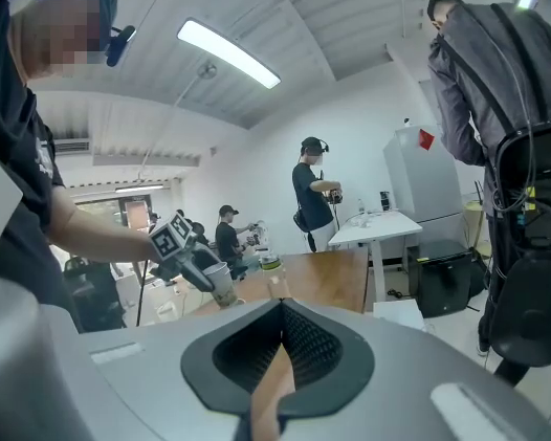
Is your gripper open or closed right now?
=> It looks open.
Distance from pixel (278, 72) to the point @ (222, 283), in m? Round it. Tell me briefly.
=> They're about 2.5 m apart.
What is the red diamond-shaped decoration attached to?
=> The red diamond-shaped decoration is on the light-coloured refrigerator.
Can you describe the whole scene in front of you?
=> I'm in a bright white room with a long ceiling light, where several people in dark clothes are standing or sitting around tables. On the left, someone is using a hand-held device with black-and-white square markers near a cup-like container. Towards the right there is a white table, a refrigerator and a person with their back to me wearing gear with cables.
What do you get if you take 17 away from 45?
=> 28
